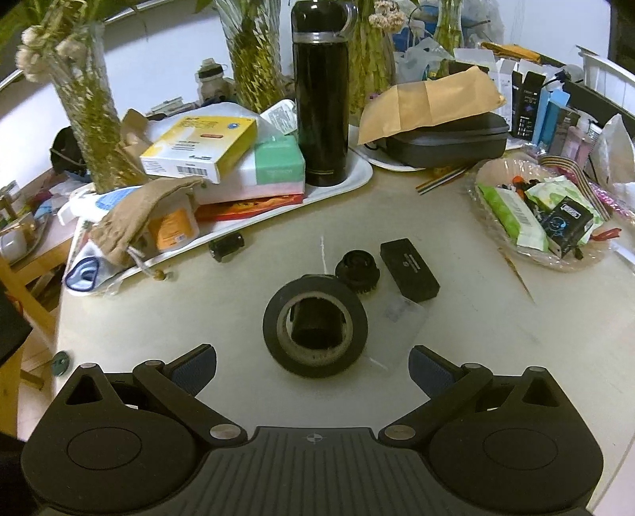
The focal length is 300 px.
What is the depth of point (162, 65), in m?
0.643
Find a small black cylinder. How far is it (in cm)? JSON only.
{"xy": [227, 247], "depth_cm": 30.3}
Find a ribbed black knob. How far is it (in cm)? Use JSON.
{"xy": [357, 270], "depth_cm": 26.3}
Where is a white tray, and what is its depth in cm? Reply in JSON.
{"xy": [357, 179], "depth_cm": 37.0}
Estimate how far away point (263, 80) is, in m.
0.368
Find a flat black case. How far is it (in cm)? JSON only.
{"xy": [409, 270], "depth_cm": 26.4}
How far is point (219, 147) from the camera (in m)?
0.287
